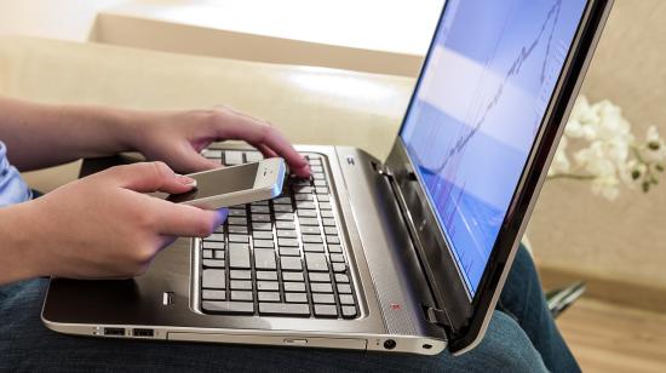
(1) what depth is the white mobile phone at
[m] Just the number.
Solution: 1.122
